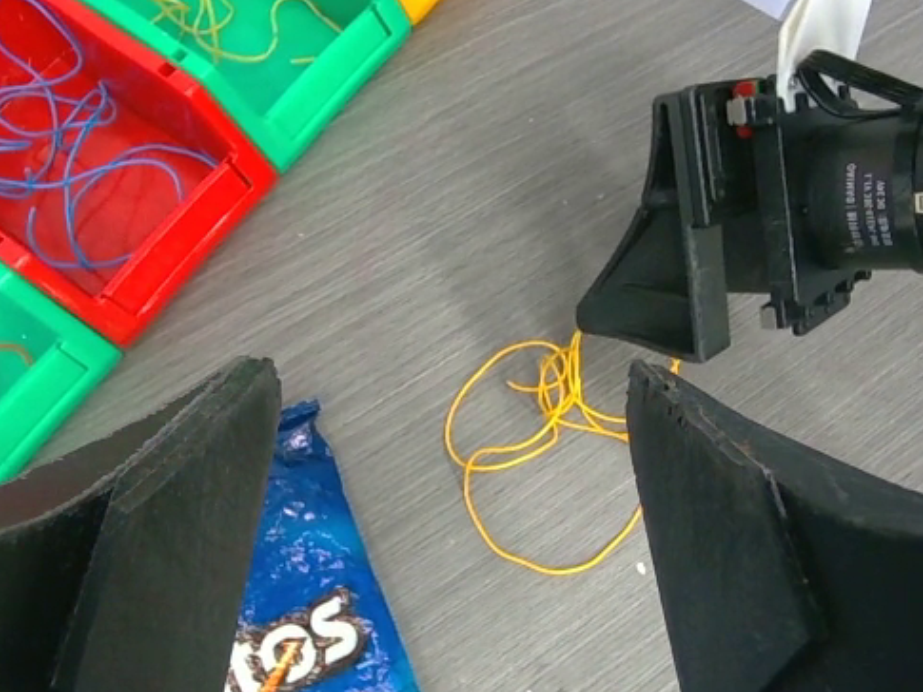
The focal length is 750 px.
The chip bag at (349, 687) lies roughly 24 centimetres from the fingertips.
